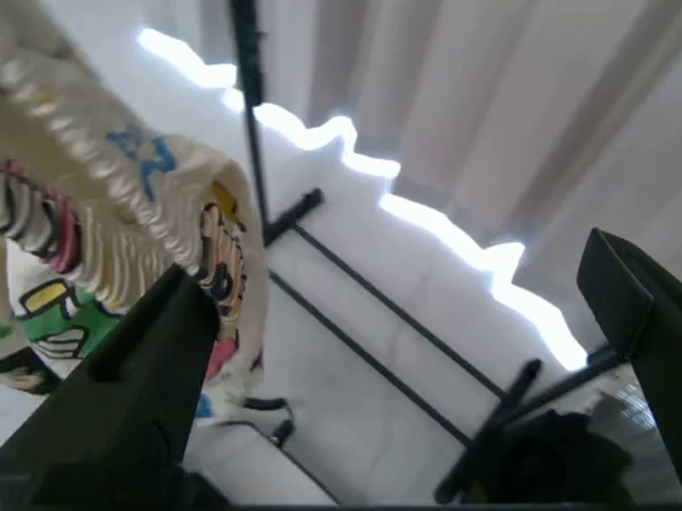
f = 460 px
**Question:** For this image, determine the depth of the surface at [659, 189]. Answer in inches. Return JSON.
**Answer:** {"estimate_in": 30.6}

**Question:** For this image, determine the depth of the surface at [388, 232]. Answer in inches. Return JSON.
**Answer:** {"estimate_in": 48.5}

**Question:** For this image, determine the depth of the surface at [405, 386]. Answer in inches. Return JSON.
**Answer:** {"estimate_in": 41.5}

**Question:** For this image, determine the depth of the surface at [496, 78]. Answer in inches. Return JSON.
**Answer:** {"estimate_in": 35.0}

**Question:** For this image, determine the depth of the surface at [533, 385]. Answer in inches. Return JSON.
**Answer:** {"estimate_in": 41.9}

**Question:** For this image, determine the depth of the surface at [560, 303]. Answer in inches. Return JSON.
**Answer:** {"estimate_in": 44.2}

